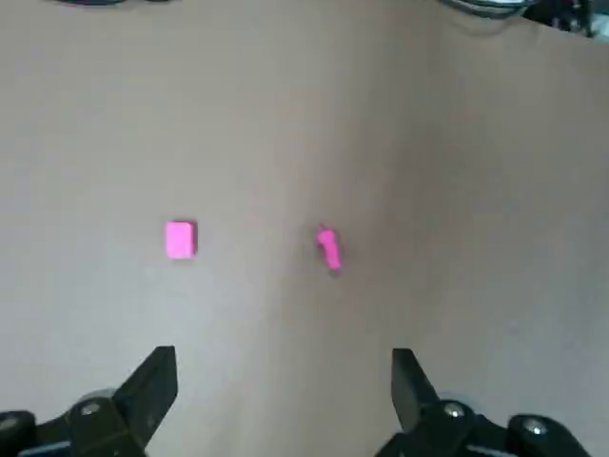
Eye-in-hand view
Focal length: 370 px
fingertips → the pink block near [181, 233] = 230 mm
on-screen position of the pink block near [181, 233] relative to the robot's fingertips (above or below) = above
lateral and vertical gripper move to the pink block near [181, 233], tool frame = 114 mm to the left / 26 mm up
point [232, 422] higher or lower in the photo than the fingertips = lower
